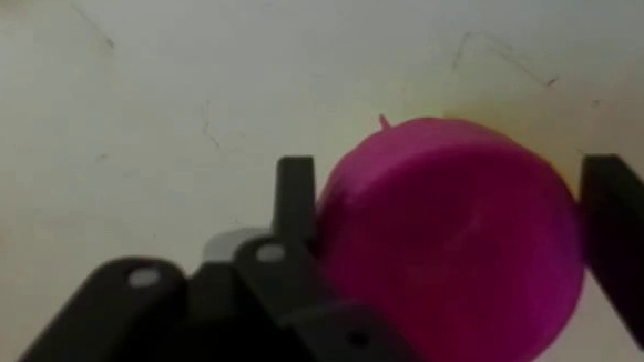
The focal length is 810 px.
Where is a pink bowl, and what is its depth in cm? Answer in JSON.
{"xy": [455, 257], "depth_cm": 18.6}
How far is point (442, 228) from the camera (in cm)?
18.4
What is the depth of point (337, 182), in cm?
17.7
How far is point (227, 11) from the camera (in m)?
0.221
